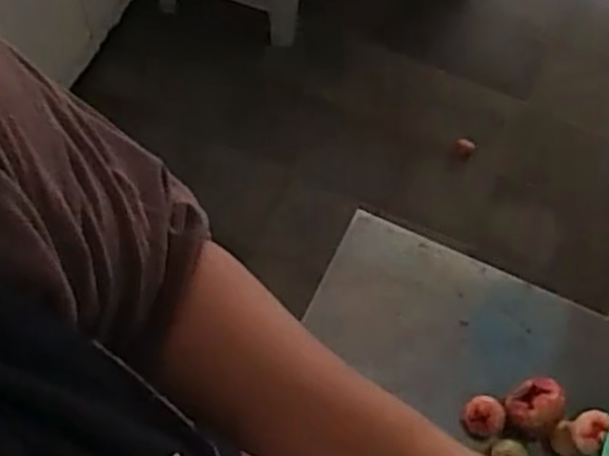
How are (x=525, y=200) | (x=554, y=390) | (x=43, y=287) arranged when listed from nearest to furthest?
(x=43, y=287) → (x=554, y=390) → (x=525, y=200)

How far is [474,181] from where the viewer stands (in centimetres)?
174.2

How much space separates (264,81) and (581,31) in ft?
2.60

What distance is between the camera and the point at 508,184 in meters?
1.74

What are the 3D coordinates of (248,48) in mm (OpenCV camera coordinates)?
(-130, -415, 1799)

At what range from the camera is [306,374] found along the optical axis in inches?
16.21

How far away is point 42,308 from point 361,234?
584 millimetres

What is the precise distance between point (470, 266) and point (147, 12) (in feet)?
4.04

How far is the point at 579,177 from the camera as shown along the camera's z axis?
174.2cm

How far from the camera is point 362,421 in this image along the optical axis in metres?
0.40

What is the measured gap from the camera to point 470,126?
1783 millimetres

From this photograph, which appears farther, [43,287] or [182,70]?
[182,70]

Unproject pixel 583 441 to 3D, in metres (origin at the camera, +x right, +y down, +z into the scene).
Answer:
(0.245, 0.188, 0.684)

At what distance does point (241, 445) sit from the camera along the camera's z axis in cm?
42.6

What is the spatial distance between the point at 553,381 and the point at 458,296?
12.6cm

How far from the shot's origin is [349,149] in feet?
5.75

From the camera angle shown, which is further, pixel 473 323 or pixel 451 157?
pixel 451 157

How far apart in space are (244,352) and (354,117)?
1.40 metres

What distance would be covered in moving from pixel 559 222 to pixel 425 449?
140.5 centimetres

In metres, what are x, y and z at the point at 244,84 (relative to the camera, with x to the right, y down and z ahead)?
(-0.138, -0.328, 1.782)

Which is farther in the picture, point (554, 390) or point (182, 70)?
point (182, 70)

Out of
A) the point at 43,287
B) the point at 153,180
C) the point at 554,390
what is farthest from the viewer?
the point at 554,390

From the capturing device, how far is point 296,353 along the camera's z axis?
1.371 ft
